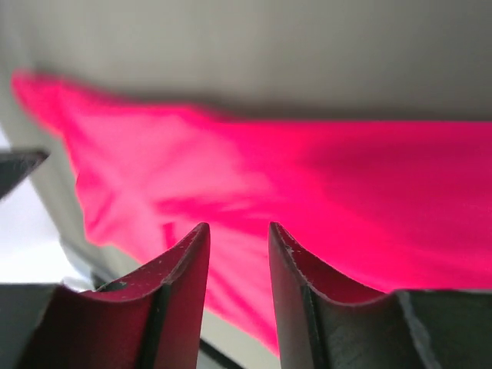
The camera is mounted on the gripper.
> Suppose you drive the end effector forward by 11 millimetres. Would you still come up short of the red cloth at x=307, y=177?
yes
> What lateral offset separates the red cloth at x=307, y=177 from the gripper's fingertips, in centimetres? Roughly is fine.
4 to the right
